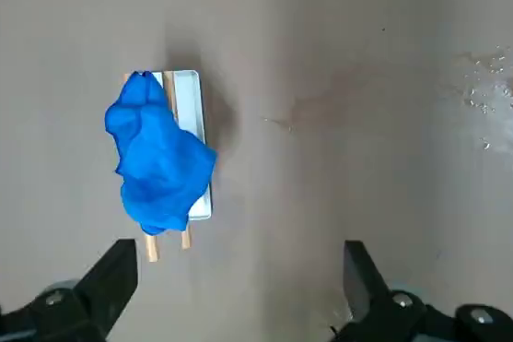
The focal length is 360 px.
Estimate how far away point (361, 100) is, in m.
0.571
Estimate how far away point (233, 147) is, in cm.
57.5
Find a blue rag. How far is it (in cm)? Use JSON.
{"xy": [166, 166], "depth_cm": 41.4}
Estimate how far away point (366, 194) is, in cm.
59.9
